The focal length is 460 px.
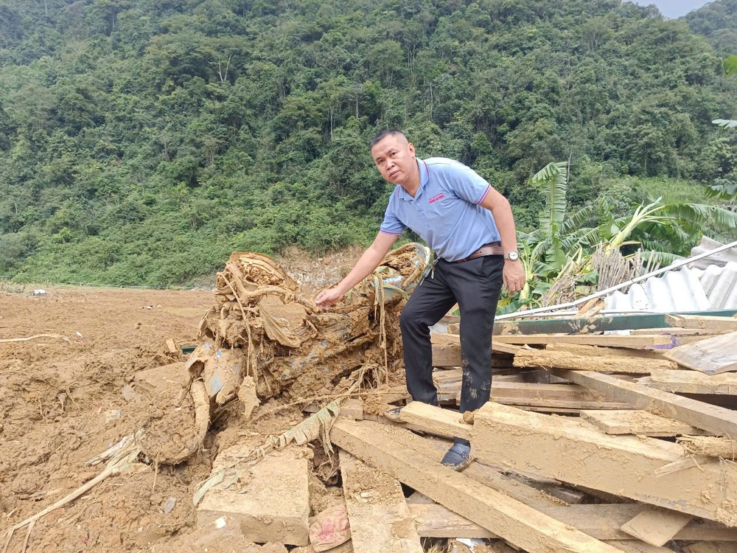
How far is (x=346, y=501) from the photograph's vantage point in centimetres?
220

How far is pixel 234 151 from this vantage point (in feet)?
98.2

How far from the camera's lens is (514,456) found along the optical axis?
6.00 ft

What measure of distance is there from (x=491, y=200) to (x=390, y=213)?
2.14 feet

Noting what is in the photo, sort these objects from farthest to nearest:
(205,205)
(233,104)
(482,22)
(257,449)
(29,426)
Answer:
1. (482,22)
2. (233,104)
3. (205,205)
4. (29,426)
5. (257,449)

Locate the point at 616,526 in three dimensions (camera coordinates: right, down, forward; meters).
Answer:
(0.96, 0.97, 1.78)

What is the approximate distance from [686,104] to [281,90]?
87.0 feet

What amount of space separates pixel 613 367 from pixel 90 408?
3.74 m

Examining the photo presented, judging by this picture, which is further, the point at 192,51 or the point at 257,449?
the point at 192,51

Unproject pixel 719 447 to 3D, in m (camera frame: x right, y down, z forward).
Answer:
(1.13, 0.55, 1.49)

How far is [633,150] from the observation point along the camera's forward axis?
26016 mm

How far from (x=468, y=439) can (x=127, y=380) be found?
3287 mm

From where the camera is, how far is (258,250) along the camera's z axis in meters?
21.5

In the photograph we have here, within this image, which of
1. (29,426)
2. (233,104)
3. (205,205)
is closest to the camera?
(29,426)

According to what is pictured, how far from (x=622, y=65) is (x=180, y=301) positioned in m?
36.4

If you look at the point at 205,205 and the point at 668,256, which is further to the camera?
the point at 205,205

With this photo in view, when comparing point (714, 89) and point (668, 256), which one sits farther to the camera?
point (714, 89)

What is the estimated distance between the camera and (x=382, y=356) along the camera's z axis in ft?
11.0

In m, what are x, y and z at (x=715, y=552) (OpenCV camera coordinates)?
(1.30, 1.03, 1.72)

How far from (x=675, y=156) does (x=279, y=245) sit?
21.8 m

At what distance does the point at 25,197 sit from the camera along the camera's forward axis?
28297 millimetres

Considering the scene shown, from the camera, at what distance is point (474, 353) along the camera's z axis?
2479 mm

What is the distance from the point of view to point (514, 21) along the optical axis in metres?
40.2
